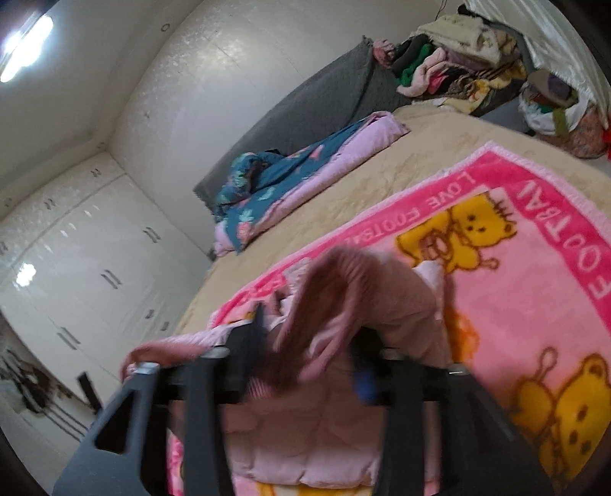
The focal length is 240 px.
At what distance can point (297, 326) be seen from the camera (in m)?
0.089

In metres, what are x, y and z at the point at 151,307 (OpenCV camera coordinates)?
(-1.604, 0.605, 2.015)

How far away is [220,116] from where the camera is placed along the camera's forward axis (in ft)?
6.239

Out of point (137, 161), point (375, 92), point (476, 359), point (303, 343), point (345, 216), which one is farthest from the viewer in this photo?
point (137, 161)

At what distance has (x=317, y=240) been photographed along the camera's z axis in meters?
0.738

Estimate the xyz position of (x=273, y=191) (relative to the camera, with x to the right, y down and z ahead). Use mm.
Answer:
(-182, -335, 1320)

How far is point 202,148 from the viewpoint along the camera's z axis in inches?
83.44

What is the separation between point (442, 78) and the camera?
34.88 inches

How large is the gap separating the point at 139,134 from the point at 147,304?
78.44 inches

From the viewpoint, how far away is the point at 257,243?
131.9 cm

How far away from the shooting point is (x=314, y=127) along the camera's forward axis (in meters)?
1.686

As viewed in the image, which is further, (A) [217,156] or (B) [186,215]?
(B) [186,215]

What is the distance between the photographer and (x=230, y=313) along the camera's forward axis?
0.761 metres

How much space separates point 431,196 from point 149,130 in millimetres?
2887

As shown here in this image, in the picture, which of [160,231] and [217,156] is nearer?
[217,156]

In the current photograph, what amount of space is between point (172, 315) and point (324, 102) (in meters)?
2.528

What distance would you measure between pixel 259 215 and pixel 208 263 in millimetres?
1987
